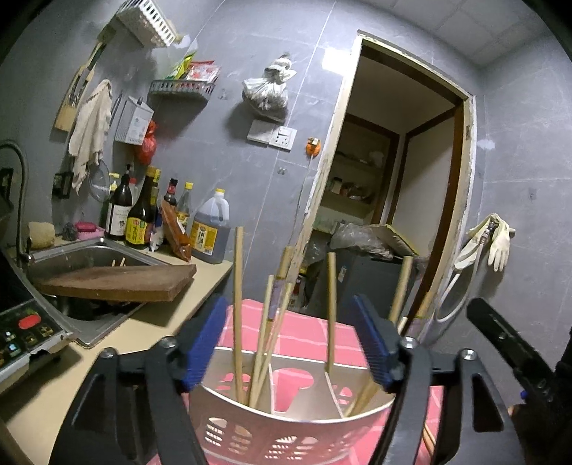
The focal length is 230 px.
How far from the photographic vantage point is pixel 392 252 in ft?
4.416

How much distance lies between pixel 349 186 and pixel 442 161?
0.986 m

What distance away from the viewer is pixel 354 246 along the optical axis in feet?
4.431

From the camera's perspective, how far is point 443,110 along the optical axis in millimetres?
1226

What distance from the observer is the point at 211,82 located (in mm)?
720

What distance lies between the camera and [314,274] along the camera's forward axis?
70.77 inches

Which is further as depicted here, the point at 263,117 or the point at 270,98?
the point at 263,117

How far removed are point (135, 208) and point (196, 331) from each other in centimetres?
69.0

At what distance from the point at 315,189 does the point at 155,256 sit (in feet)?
1.979

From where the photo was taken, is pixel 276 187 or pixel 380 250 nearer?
pixel 276 187

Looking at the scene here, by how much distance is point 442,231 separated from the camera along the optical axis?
0.941m

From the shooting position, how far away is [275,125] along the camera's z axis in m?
0.775

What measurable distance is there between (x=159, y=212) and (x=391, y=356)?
74.1cm

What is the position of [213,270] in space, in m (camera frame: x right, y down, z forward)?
(-0.229, 0.119, 0.681)

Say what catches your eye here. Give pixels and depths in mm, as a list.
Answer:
- white perforated plastic utensil holder (286, 428): 112 mm
- chopsticks (239, 311): 172 mm
- grey tiled wall (256, 198): 810 mm

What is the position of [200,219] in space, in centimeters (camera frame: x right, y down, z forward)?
(-29.3, -4.6, 73.2)

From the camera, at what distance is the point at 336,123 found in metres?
0.797

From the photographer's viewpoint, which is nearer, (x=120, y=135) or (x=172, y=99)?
(x=120, y=135)
